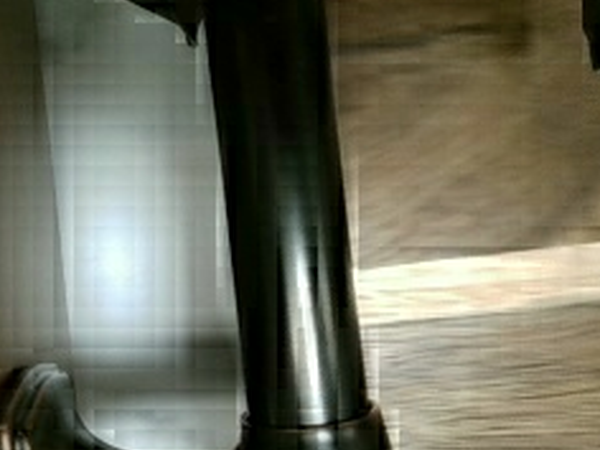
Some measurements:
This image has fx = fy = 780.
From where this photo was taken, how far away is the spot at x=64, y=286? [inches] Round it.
About 8 inches
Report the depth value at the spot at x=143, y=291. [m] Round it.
About 0.21 metres
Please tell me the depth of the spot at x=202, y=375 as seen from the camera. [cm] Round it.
About 21 centimetres
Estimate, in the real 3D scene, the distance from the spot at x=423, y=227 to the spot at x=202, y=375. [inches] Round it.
About 3 inches
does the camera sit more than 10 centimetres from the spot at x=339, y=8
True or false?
True
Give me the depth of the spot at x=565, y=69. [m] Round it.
About 0.21 metres
